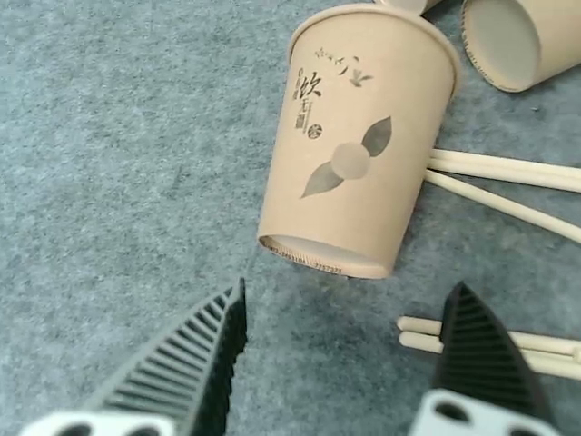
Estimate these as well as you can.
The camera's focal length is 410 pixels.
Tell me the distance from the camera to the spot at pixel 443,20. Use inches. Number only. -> 8.0
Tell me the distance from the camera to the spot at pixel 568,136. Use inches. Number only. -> 6.8
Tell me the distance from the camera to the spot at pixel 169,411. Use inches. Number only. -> 3.0
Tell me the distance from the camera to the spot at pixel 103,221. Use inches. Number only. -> 7.1
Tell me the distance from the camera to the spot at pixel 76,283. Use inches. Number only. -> 6.8
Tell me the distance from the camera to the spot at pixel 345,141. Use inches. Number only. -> 5.1
